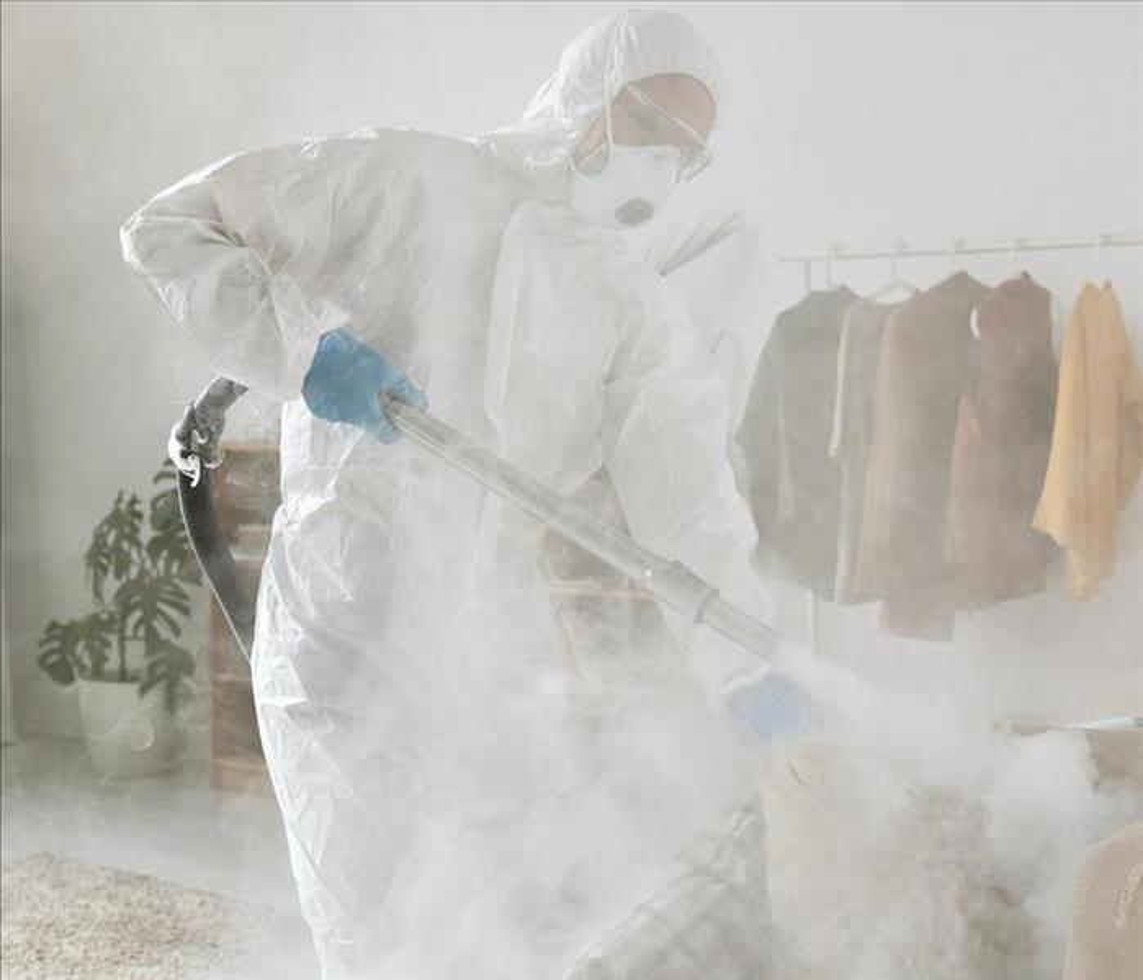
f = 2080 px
At what distance from the camera does the white plant pot appear?

4.21 metres

Please verify whether the lens is less than 2 metres from the black hose at (201, 506). Write 1 for yes and 0 for no.

0

Between the spot at (981, 771) and the spot at (844, 192), which is at greater depth?

The spot at (844, 192)

Give me the range from the camera to the blue latex glove at (355, 385).

2.96 metres

What is the distance between the camera and the spot at (340, 154)?

3.09 metres

